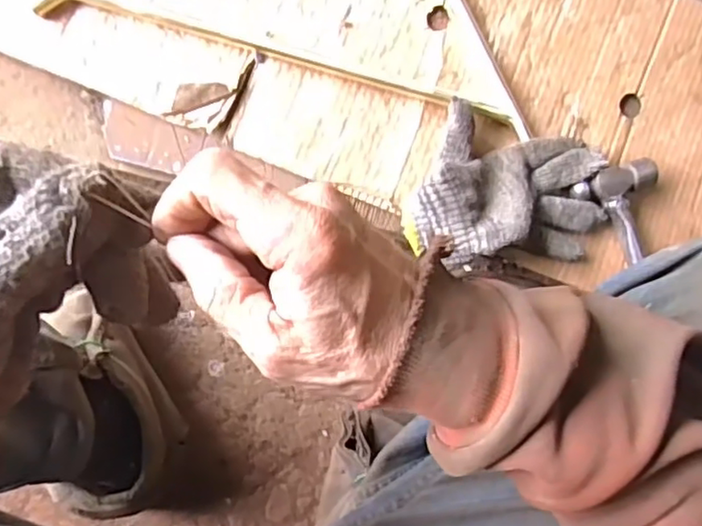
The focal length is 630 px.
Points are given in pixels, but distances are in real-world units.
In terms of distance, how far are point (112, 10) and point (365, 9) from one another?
0.225 metres

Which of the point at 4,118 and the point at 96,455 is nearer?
the point at 96,455

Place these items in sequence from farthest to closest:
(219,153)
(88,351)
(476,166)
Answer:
(476,166), (88,351), (219,153)

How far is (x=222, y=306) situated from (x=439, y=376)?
0.286 feet

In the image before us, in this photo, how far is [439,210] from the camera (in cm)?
54.8

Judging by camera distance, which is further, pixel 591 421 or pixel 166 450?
pixel 166 450

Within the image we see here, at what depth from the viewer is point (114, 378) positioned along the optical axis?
19.89 inches

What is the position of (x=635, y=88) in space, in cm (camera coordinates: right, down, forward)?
(27.6, -17.0, 59.1)

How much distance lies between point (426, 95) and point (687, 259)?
314 millimetres

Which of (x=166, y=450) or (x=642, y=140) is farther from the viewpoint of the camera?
(x=642, y=140)

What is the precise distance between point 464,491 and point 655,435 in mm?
149

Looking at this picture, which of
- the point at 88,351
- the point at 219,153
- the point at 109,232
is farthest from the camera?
the point at 88,351

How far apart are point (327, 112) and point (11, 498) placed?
45.9cm

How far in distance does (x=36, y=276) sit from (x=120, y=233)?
0.035m

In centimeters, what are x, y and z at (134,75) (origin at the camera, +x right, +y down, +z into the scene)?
(-19.3, -16.8, 57.5)

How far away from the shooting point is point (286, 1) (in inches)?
23.01

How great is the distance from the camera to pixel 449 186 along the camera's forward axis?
0.544 m

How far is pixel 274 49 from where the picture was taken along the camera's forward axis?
582 millimetres

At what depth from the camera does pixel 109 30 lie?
0.571 meters

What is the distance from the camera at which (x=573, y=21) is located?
0.589 meters

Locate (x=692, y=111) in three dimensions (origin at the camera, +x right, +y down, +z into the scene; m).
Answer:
(0.336, -0.149, 0.595)

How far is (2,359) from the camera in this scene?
240 millimetres

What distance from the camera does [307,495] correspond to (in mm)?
620
